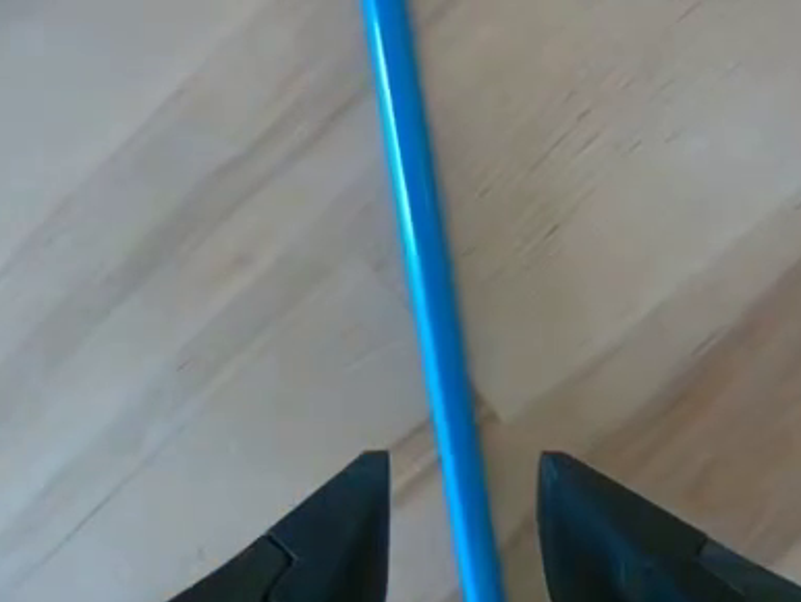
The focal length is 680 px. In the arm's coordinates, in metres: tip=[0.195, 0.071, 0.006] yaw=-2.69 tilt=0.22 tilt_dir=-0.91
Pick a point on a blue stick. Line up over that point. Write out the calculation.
Blue stick: at (430, 343)
Going straight down, the gripper lands at: (471, 459)
Gap right in the image ≈ -0.007 m
Gap up in the image ≈ 0.021 m
Image right, in the arm's axes = (cos(yaw), sin(yaw)) = (cos(-2.69), sin(-2.69)) = (-0.900, -0.436)
Image up, in the arm's axes = (-sin(yaw), cos(yaw)) = (0.436, -0.900)
Move = gap right · image right + gap up · image up = -0.007 · (-0.900, -0.436) + 0.021 · (0.436, -0.900) = (0.015, -0.016) m
New position = tip + move = (0.195, 0.071) + (0.015, -0.016) = (0.210, 0.055) m
Length of the move = √(0.015² + (-0.016)²) = 0.022 m
Lined up already (within 0.02 m)? 0.022 ≥ 0.02, so no
